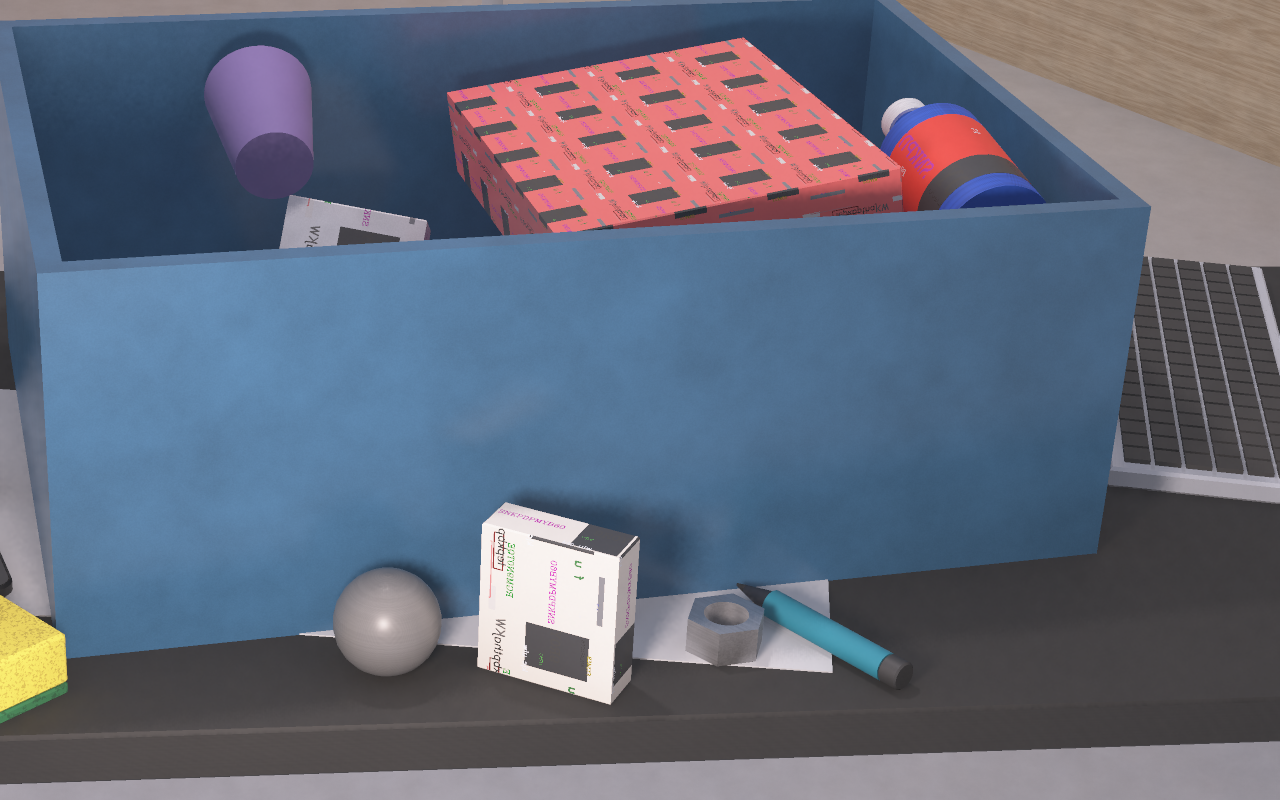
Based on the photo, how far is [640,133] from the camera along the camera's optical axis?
4.852ft

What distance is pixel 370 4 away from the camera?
15.955 feet

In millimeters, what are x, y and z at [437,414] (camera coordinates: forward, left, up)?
(1302, 106, -8)

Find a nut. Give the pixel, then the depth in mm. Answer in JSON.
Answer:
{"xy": [724, 629], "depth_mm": 1326}

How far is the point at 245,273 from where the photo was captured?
1.237 meters

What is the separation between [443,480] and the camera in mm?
1321

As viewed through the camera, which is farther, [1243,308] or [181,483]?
[1243,308]

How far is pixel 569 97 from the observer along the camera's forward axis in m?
1.552

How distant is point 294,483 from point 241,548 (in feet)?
0.150

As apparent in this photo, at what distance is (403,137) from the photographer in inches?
64.80

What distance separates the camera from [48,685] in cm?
126.2

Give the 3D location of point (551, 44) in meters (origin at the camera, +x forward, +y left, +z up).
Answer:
(1.647, 0.059, 0.235)

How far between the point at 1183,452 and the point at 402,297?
0.556 metres

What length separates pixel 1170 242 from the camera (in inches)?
156.46

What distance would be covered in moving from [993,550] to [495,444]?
1.035ft

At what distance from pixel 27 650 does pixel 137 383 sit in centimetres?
14.4

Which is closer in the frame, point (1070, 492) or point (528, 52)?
point (1070, 492)

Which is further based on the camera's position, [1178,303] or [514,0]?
[514,0]
